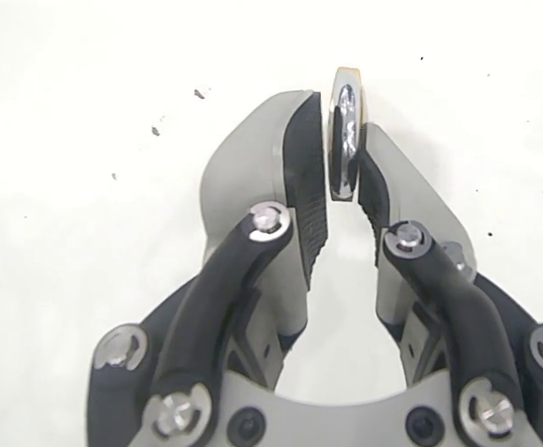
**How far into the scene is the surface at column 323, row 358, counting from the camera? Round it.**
Roughly 19 cm.

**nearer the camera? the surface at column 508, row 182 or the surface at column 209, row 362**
Should be the surface at column 209, row 362.

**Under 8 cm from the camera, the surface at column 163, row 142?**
No

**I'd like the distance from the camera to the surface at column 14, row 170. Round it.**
19 cm.

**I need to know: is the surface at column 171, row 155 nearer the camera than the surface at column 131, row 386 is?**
No

